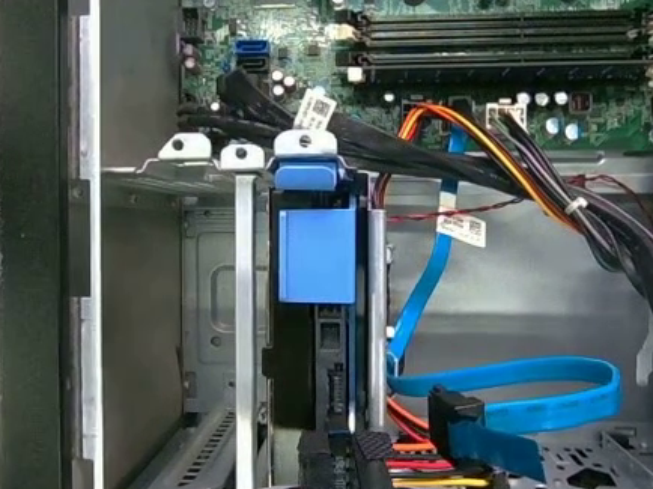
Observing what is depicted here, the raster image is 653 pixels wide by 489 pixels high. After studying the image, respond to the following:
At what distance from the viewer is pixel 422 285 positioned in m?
0.255

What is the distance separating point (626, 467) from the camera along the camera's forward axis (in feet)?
0.923

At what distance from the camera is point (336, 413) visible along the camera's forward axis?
17.3cm

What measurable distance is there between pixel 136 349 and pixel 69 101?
0.118m

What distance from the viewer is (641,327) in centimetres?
31.9

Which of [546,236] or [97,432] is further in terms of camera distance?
[546,236]

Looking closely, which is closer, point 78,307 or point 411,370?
point 78,307

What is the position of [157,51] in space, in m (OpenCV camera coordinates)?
(-0.077, -0.087, 0.265)

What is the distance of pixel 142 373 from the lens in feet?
0.814

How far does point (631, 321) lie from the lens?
1.049 feet

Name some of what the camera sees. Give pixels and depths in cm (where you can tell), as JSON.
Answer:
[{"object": "drive cage", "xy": [140, 313], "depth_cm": 25.1}, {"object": "disk", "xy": [316, 247], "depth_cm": 16.7}, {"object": "flat blue data cable", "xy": [548, 414]}]

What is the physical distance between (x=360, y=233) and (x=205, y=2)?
0.192 meters

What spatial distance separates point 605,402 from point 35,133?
0.173 metres

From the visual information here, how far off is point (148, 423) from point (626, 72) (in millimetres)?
271

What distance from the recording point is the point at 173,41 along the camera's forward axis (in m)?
0.291

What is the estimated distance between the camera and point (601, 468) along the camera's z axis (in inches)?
11.18

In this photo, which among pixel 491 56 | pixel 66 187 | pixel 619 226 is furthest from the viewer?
pixel 491 56

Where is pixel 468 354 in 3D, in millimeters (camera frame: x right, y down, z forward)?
(76, 59, 325)
